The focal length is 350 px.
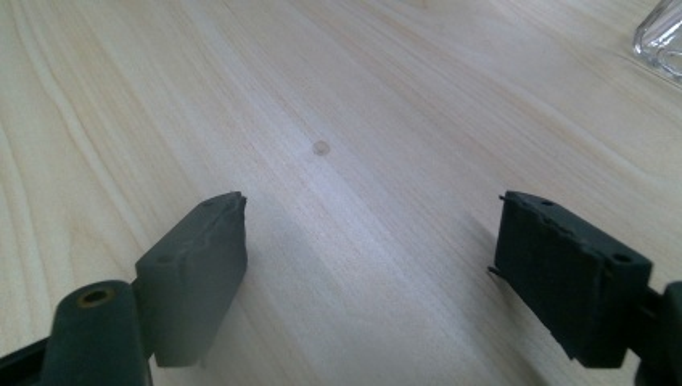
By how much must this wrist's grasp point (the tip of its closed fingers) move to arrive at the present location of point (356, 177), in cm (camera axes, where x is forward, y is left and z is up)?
(0.8, 0.3, 1.2)

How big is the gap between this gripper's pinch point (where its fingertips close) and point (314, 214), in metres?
0.017

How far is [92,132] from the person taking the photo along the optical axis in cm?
13.2

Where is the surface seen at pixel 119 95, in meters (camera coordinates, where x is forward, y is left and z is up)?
(0.142, 0.090, 0.040)

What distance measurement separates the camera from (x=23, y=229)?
0.113 m

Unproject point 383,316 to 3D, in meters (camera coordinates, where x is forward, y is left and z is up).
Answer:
(0.098, -0.012, -0.035)

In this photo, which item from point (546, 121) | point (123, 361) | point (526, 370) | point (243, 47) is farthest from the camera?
point (243, 47)

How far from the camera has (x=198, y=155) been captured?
4.96 inches

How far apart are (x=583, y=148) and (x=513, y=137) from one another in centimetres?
2.4

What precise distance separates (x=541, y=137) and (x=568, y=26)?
0.070m

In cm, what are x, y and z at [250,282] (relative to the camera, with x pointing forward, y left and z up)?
(10.3, 2.7, -2.7)

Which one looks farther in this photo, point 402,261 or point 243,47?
point 243,47

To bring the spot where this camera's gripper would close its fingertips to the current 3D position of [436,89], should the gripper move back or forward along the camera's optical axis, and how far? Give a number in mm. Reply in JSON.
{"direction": "forward", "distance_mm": 28}

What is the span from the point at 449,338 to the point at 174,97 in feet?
0.435

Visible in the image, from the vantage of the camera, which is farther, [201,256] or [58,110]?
[58,110]

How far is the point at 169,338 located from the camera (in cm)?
6.2

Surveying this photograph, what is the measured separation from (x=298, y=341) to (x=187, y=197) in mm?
60

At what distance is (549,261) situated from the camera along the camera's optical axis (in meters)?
0.069

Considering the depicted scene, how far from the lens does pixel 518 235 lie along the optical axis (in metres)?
0.079

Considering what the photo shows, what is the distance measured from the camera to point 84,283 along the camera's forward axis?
4.07 inches

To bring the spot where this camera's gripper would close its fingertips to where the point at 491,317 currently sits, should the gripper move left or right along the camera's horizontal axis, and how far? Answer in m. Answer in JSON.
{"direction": "right", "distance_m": 0.033}

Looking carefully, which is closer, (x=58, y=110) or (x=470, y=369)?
(x=470, y=369)

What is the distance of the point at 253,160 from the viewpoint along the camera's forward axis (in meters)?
0.125

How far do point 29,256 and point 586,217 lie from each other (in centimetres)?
17.7

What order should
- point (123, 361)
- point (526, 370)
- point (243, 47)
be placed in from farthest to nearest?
point (243, 47) → point (526, 370) → point (123, 361)

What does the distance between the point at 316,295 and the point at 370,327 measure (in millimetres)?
18

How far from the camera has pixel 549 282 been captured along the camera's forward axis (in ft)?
0.226
